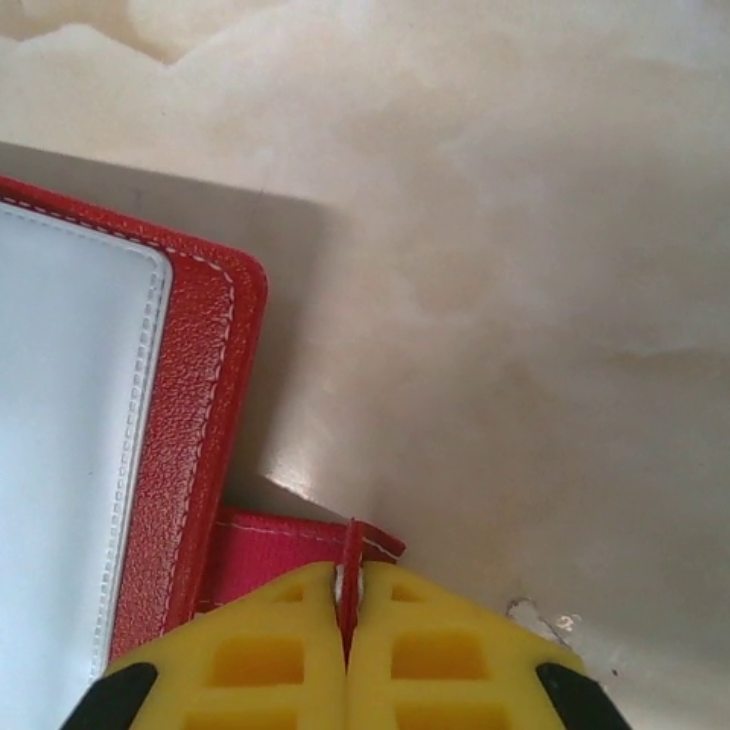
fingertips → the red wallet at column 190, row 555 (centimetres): 3
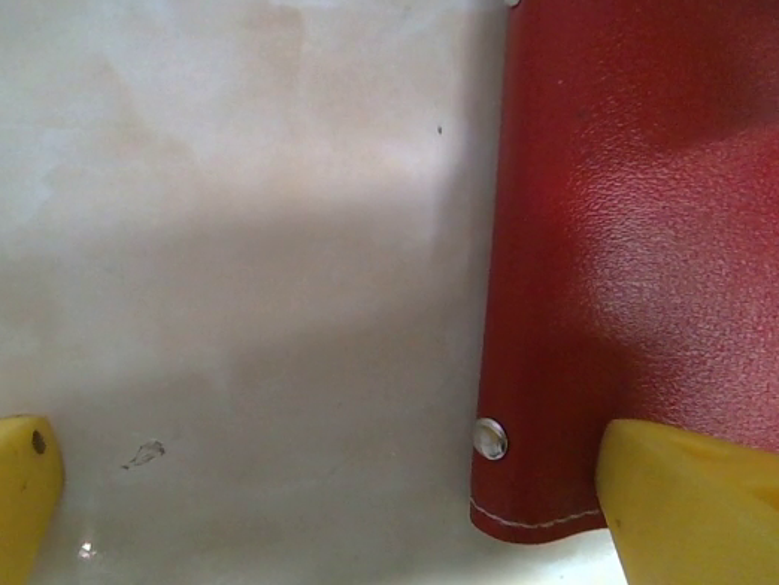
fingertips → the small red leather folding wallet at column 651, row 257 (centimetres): 6
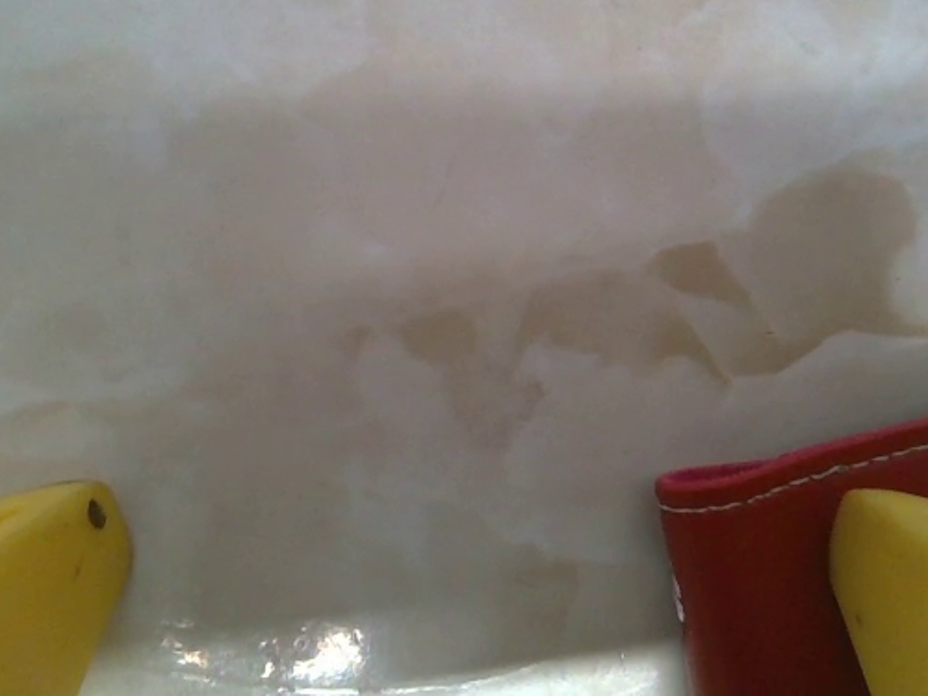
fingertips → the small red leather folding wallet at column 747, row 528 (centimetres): 4
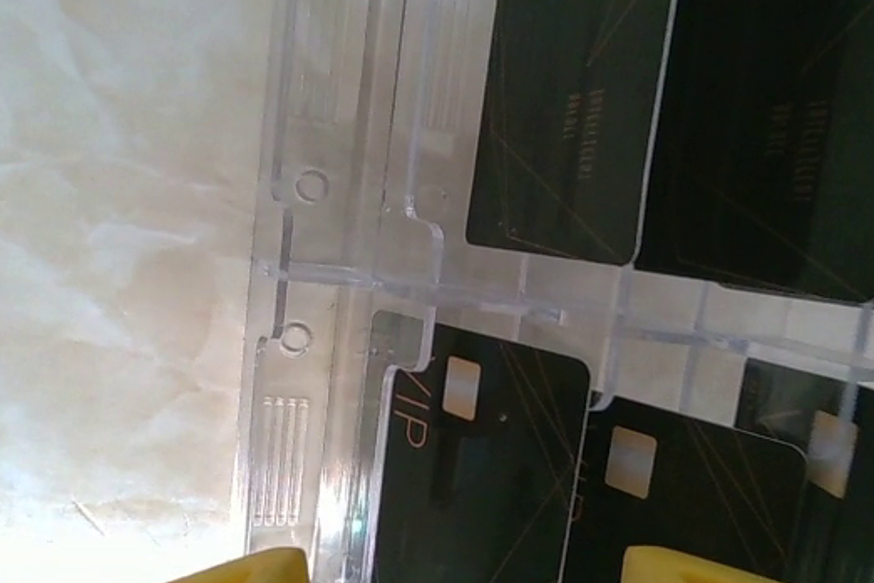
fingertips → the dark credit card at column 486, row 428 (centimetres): 3
